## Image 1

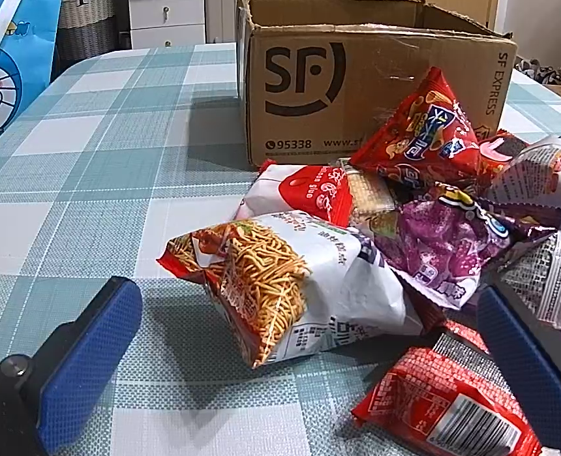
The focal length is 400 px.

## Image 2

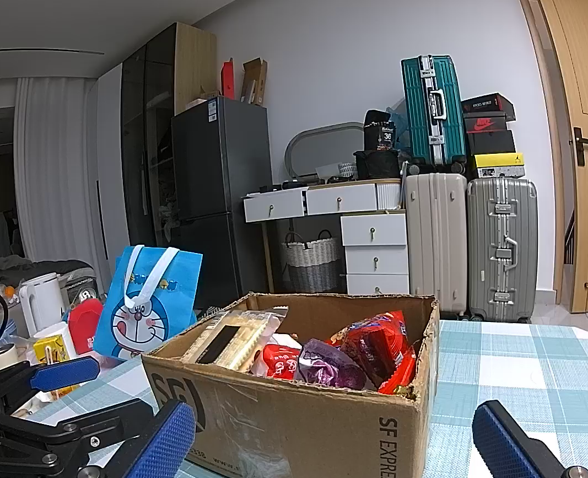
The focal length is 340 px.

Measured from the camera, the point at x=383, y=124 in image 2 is 181.1 cm away.
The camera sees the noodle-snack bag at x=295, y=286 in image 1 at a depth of 17.7 cm.
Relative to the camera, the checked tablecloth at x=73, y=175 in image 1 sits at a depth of 36.6 cm.
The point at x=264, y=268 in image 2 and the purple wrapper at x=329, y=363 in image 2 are 218.7 cm apart.
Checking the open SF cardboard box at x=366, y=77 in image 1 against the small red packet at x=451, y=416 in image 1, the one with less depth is the small red packet.
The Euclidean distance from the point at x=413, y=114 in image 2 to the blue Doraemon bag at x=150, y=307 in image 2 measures 164.9 cm.
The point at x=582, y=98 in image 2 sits 142.7 cm from the camera.
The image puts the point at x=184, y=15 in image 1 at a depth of 203.7 cm.
